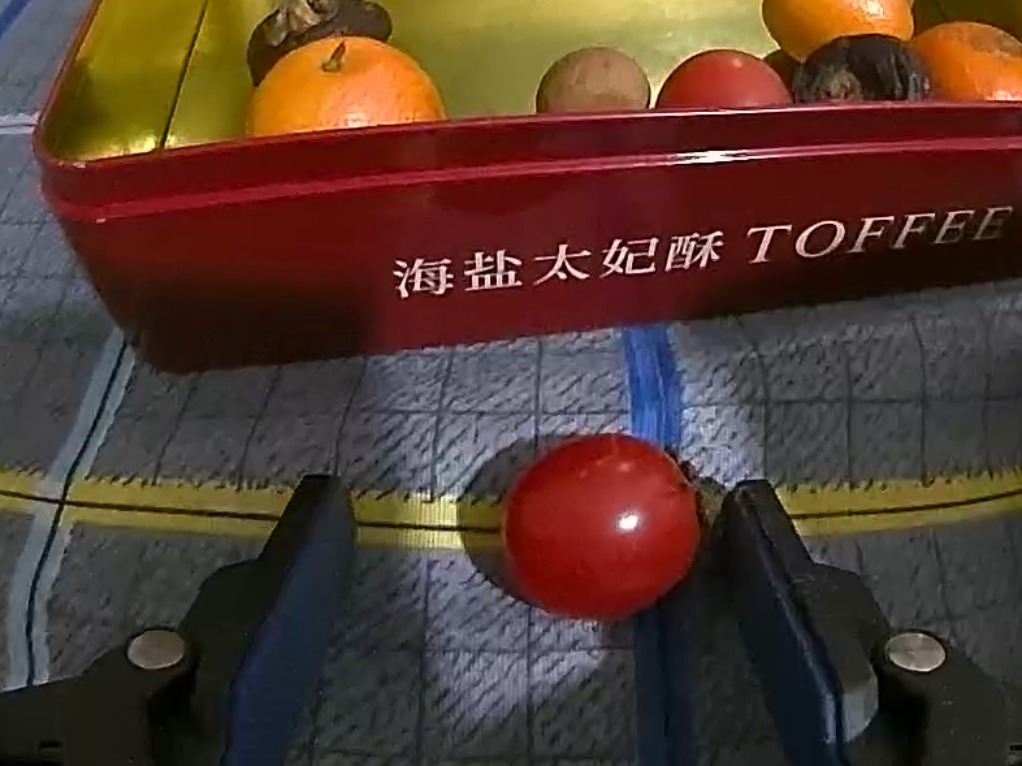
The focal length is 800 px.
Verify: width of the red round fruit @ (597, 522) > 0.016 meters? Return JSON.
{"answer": true}
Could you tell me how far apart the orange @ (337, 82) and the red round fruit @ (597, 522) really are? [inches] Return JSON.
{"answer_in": 3.7}
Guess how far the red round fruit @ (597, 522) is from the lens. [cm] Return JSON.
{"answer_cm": 10.4}
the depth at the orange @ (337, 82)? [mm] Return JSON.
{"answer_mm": 146}
